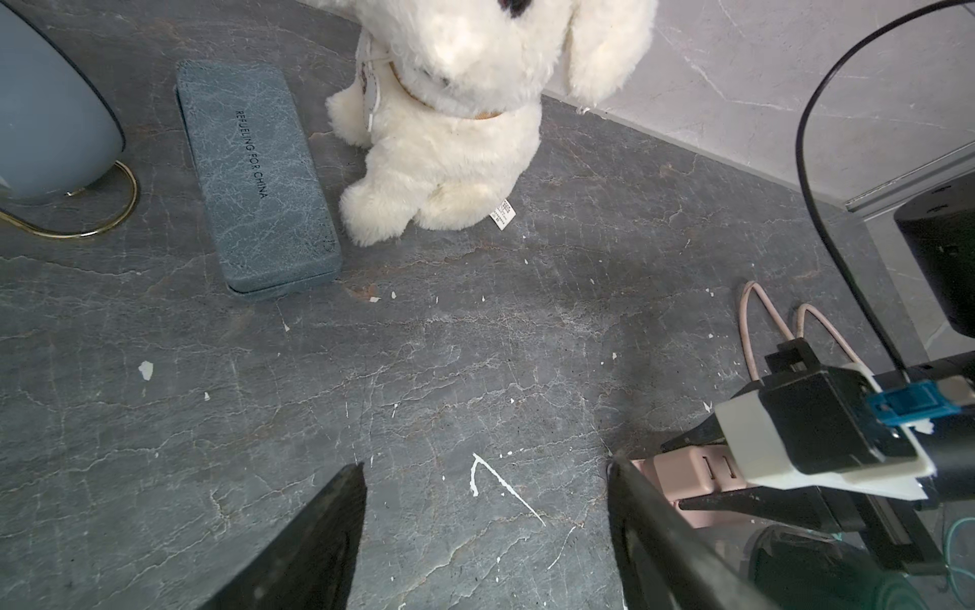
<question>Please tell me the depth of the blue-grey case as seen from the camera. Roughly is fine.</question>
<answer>Its depth is about 21cm.</answer>
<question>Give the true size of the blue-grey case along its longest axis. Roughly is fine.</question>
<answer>It's 16cm long.</answer>
